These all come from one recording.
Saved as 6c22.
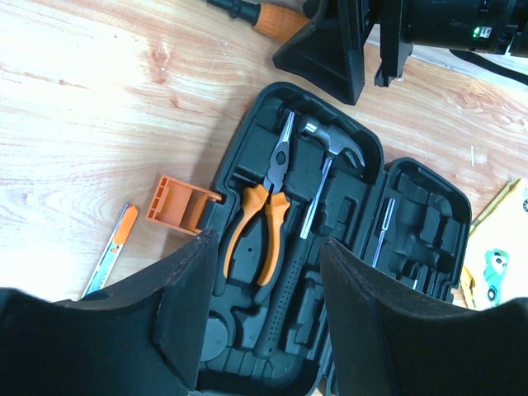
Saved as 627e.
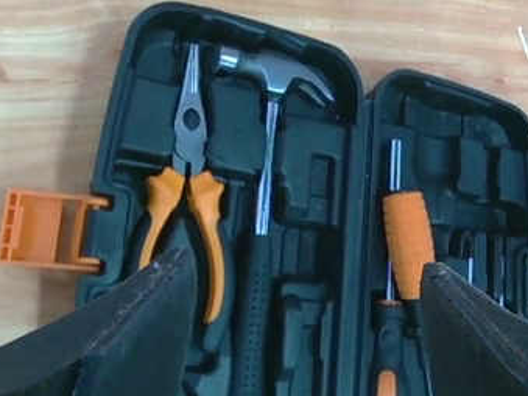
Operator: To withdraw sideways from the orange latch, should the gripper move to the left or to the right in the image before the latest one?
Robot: Right.
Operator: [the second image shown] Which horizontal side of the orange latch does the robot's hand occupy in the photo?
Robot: Right.
